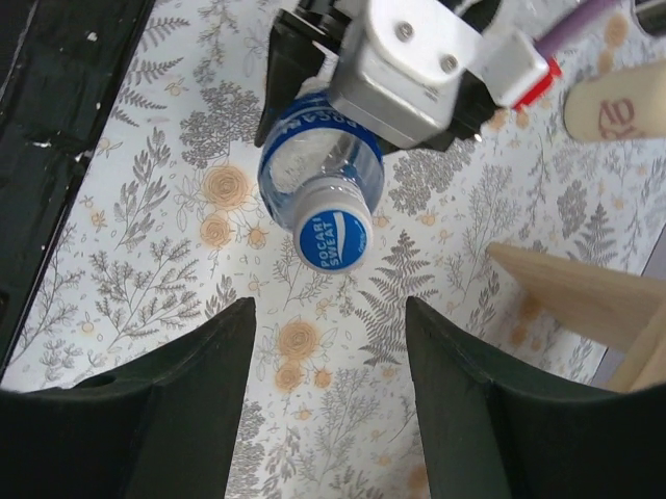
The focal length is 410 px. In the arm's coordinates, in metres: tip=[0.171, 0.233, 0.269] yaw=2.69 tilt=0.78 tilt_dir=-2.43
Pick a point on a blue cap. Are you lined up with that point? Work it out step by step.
Blue cap: pixel (335, 235)
Where the gripper would land if lowered straight down: (234, 230)
Error right in the picture: about 0.003 m
Error up in the picture: about 0.026 m
Picture right, in the arm's axes = (cos(yaw), sin(yaw)) = (cos(2.69), sin(2.69)) = (-0.900, 0.436)
Picture up, in the arm's axes = (-sin(yaw), cos(yaw)) = (-0.436, -0.900)
Move = error right * picture right + error up * picture up = 0.003 * (-0.900, 0.436) + 0.026 * (-0.436, -0.900) = (-0.014, -0.022) m
Goal = tip + move = (0.171, 0.233) + (-0.014, -0.022) = (0.157, 0.211) m
Length of the move = sqrt((-0.014)^2 + (-0.022)^2) = 0.026 m
Lined up (within 0.02 m)? 0.026 >= 0.02, so no
